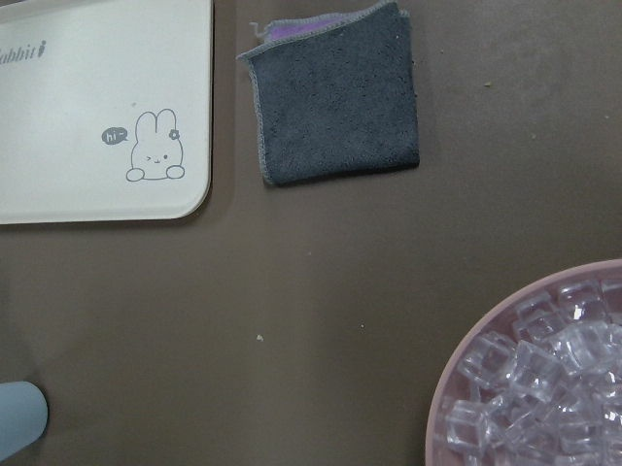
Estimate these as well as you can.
Q: Report the depth value at the point at (162, 137). In inches, please. Number only.
A: 15.7
Q: From the camera, how far is the point at (126, 373)? In inches, please. Number only.
A: 15.6
Q: What's the depth of the point at (416, 96) in this frame? In inches, please. Number only.
A: 13.3
